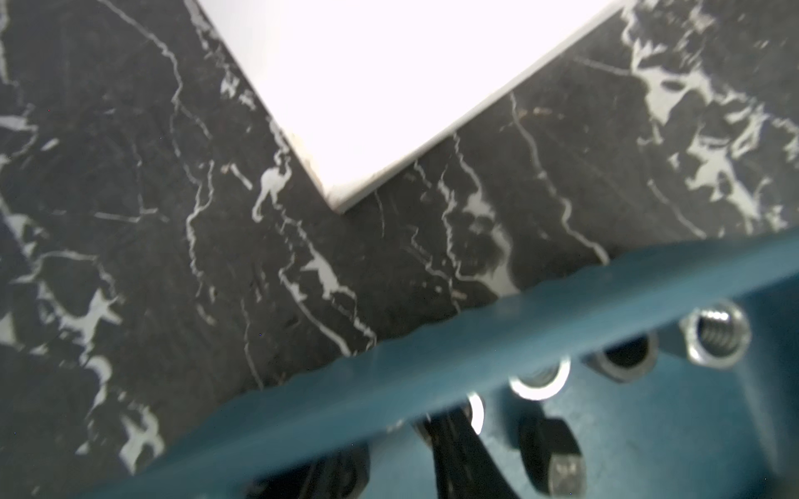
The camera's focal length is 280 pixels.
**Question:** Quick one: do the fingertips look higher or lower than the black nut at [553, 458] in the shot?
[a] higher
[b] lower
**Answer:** a

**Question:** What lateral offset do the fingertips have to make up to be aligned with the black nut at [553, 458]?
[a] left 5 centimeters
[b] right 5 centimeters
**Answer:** b

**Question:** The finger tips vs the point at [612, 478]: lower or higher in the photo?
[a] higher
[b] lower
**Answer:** a

